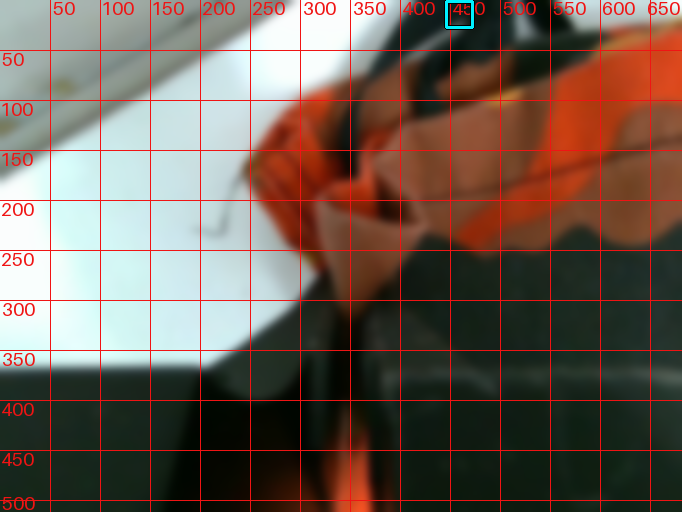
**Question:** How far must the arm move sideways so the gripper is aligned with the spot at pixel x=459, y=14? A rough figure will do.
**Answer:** 3cm right

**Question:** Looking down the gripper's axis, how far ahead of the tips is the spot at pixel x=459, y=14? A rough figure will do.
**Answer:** about 5cm

